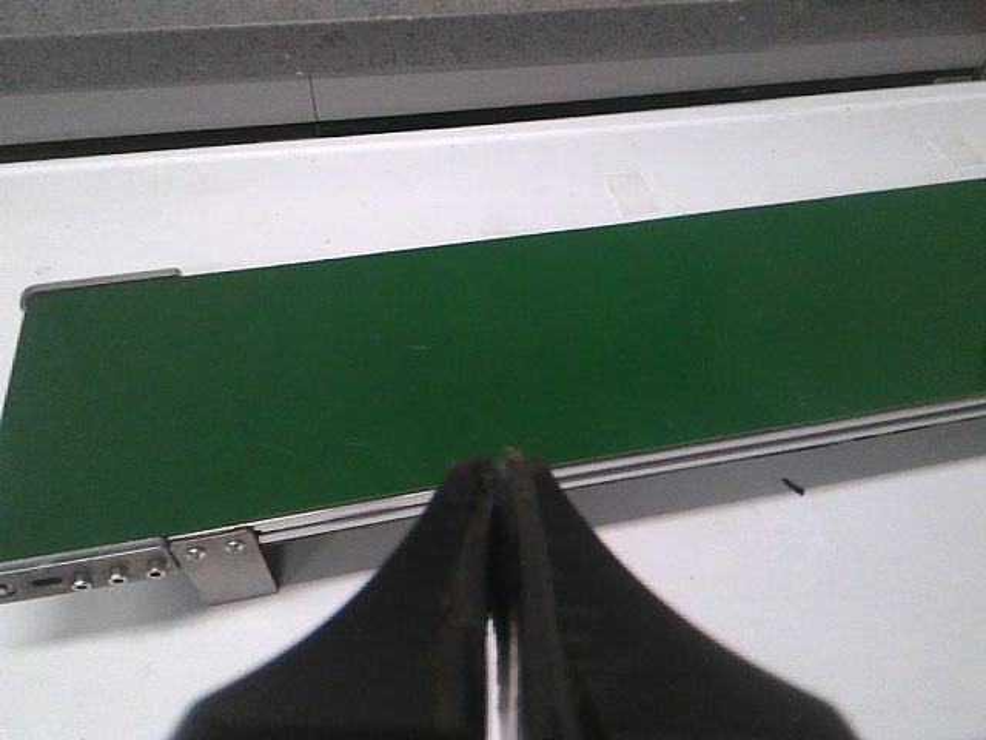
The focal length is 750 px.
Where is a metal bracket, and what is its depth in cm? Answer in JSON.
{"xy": [224, 563], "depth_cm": 33.3}
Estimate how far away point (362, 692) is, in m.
0.061
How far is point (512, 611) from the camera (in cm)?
9.7
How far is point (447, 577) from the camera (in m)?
0.081
